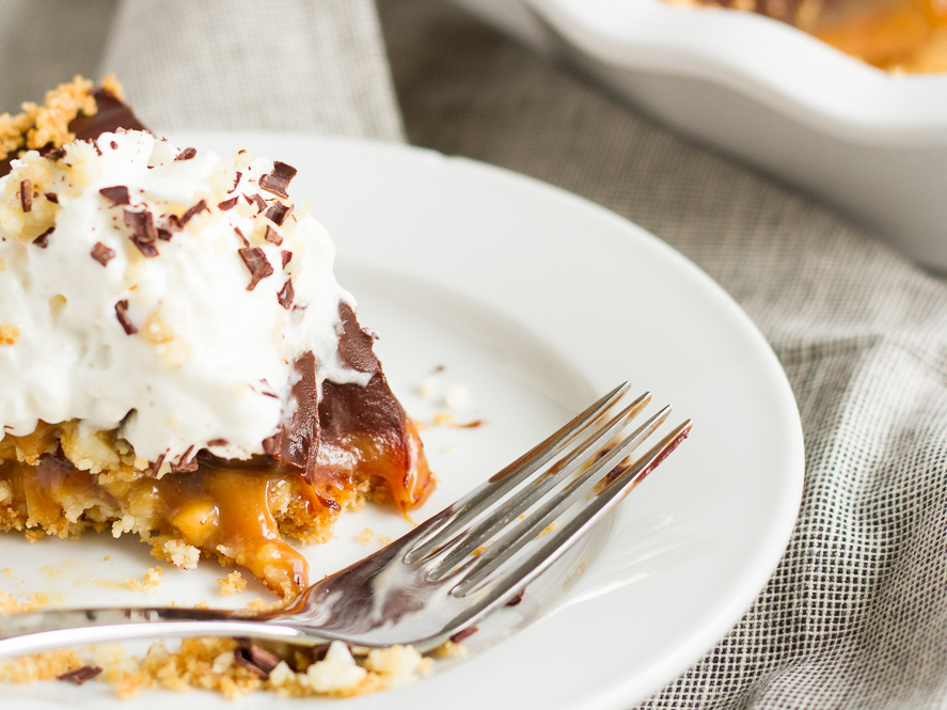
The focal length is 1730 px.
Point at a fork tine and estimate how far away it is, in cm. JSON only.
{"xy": [575, 524], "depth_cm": 25.7}
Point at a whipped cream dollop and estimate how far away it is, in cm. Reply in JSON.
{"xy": [129, 300], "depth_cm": 25.8}
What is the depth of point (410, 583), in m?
0.26
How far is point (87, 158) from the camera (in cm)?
26.3
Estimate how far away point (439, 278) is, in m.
0.33
